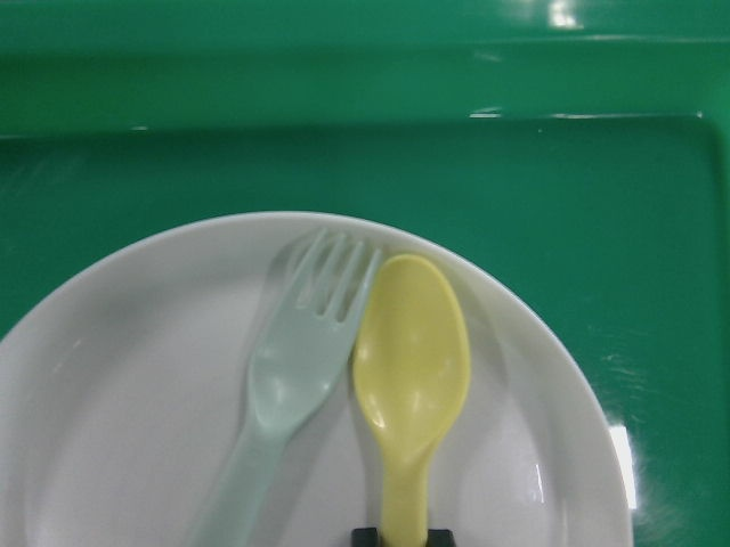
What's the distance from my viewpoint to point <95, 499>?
6in.
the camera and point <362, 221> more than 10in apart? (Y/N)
N.
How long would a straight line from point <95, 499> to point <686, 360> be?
7in.
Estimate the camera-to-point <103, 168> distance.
6in.
